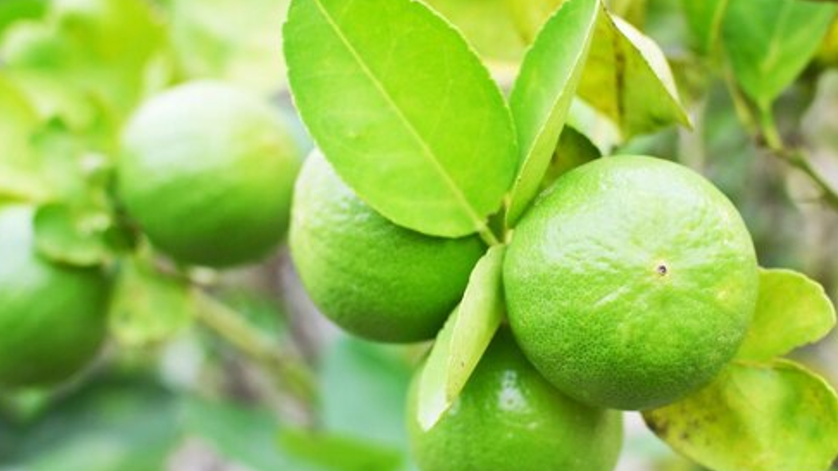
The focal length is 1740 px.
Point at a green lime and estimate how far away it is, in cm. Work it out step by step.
Location: (630, 282)
Opposite edges: (538, 368), (723, 195)
Size in pixels = √((723 - 538)² + (368 - 195)²) = 253 px
Physical size ≈ 4.8 cm
Distance from the camera = focal length · physical size / size in pixels = 1740 · 4.8 / 253 = 33.0 cm
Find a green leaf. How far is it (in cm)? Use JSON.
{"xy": [400, 104], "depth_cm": 34.8}
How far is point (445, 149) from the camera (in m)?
0.351
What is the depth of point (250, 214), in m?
0.465
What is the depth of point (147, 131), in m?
0.463
